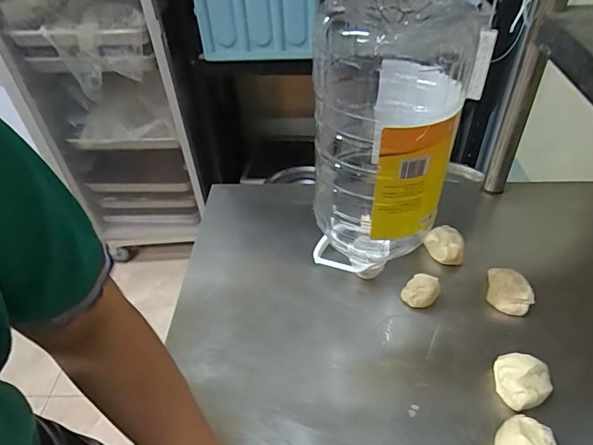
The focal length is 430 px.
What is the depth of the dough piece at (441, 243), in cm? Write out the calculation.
Endpoints: (444, 225), (444, 265)
Physical size ≈ 6.0 cm
Size in the image = 265 - 225 = 40 px
Depth = focal length · physical size / size in the image = 430 · 6.0 / 40 = 64.5 cm
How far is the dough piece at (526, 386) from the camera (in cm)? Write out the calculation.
Endpoints: (494, 382), (552, 382)
Physical size ≈ 6.6 cm
Size in the image = 552 - 494 = 58 px
Depth = focal length · physical size / size in the image = 430 · 6.6 / 58 = 48.9 cm
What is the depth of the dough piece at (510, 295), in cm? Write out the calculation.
Endpoints: (485, 295), (534, 294)
Physical size ≈ 6.7 cm
Size in the image = √((534 - 485)² + (295 - 294)²) = 49 px
Depth = focal length · physical size / size in the image = 430 · 6.7 / 49 = 58.8 cm
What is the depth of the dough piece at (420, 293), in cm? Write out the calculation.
Endpoints: (400, 292), (439, 292)
Physical size ≈ 5.4 cm
Size in the image = 439 - 400 = 39 px
Depth = focal length · physical size / size in the image = 430 · 5.4 / 39 = 59.5 cm
